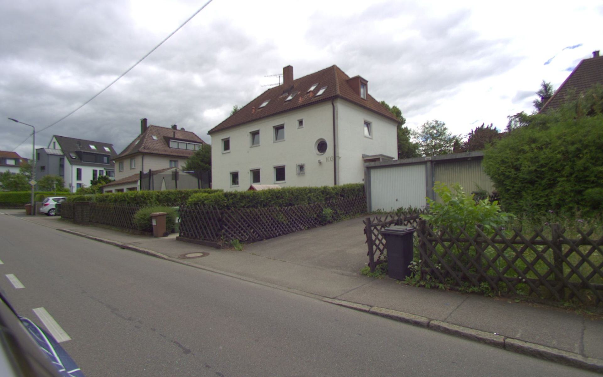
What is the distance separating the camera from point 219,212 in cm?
927

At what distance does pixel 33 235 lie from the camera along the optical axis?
45.0 feet

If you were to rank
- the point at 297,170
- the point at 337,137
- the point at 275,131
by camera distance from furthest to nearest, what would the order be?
the point at 275,131, the point at 297,170, the point at 337,137

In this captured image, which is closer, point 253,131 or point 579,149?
point 579,149

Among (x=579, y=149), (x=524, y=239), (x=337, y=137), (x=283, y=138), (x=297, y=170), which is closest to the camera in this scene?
(x=524, y=239)

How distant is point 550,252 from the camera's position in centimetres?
499

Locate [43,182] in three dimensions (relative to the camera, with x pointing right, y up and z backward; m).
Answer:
(-40.13, 0.76, -49.61)

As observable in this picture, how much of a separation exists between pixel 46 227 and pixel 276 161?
1386 cm

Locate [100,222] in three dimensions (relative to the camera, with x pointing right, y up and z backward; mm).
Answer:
(-10110, -1773, -16156)

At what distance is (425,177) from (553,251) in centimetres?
913

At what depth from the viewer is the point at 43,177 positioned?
49568mm

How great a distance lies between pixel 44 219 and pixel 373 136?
24954 mm

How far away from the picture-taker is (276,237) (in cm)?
1055

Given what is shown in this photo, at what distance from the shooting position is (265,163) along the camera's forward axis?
894 inches

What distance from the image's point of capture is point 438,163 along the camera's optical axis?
13463 millimetres

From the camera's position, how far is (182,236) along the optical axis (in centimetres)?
1049

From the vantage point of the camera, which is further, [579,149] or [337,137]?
[337,137]

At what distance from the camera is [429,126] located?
173 ft

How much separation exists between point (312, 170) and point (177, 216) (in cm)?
940

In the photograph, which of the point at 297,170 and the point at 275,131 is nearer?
the point at 297,170

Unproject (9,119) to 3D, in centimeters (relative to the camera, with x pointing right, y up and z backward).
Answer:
(-2485, 567, -2711)

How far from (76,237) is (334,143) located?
13545mm

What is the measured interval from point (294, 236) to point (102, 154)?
230 feet
